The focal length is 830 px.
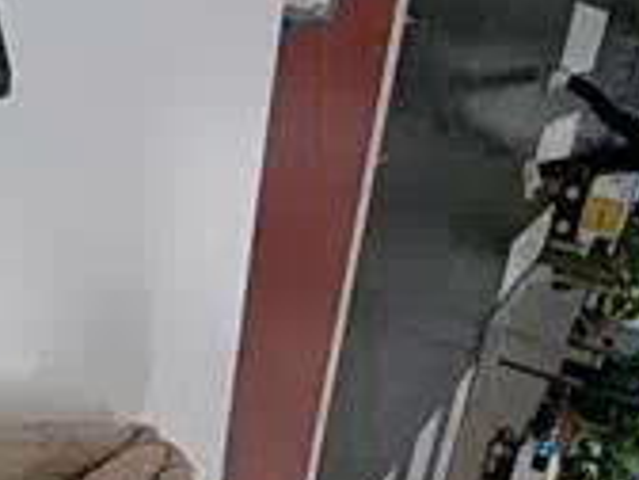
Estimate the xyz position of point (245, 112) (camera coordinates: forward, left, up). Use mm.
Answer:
(493, 43, 74)

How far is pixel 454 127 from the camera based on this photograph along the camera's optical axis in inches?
157.01

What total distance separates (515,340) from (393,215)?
4.314 m

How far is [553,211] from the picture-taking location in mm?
7659

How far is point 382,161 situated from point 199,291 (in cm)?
276.3

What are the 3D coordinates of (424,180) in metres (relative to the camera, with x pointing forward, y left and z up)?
(3.760, -0.476, 0.262)

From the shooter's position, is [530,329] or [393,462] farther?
[530,329]

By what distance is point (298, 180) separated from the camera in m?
2.700

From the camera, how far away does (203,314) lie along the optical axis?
51.4 cm

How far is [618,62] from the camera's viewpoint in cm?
856.2

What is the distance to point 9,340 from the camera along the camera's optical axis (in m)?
0.365

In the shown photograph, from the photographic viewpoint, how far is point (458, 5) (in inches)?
139.85

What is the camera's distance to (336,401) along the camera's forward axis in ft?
11.439

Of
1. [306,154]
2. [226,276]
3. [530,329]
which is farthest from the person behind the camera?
[530,329]

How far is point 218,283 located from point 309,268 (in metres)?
2.429

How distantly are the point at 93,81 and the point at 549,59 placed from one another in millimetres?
5644

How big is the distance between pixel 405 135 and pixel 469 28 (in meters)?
0.736

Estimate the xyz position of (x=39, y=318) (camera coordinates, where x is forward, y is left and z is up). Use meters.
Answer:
(0.380, 0.128, -0.036)

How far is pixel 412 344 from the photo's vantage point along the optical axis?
4.315m

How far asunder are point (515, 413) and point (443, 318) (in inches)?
159.96

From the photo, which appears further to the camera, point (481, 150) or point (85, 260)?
point (481, 150)

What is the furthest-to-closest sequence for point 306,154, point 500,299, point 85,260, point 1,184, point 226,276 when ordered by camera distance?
point 500,299 > point 306,154 > point 226,276 > point 85,260 > point 1,184
